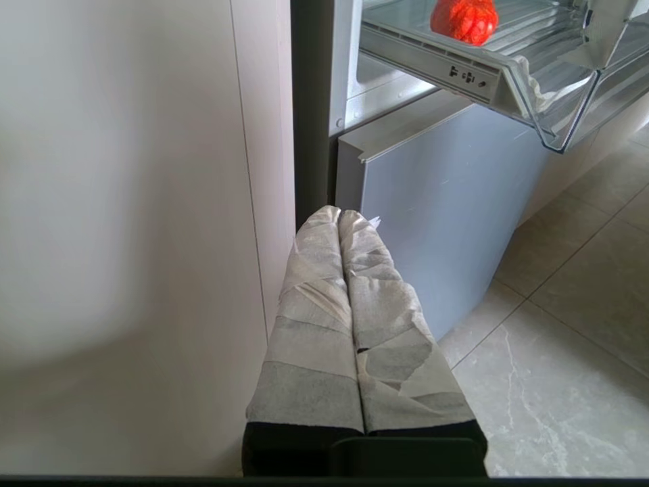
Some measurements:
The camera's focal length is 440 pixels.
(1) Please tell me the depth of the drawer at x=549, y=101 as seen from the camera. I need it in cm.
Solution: about 43.0 centimeters
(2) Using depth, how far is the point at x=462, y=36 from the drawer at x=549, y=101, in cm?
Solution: about 16.6 centimeters
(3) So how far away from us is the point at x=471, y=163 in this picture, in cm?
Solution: about 70.7 centimeters
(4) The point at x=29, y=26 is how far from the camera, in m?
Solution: about 0.283 meters
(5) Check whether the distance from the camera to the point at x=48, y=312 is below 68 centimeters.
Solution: yes
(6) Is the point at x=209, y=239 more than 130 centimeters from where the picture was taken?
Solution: no
